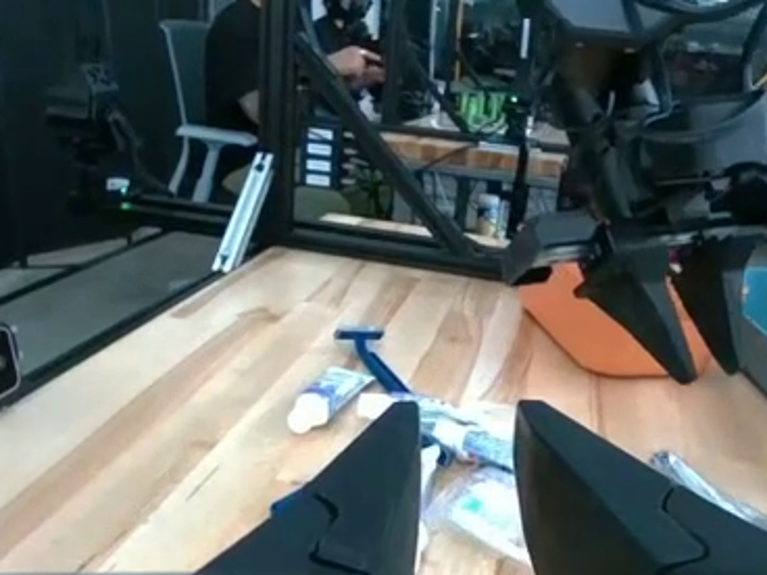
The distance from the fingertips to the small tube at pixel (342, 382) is 367 millimetres.
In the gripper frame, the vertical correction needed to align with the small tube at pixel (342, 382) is 145 millimetres down.
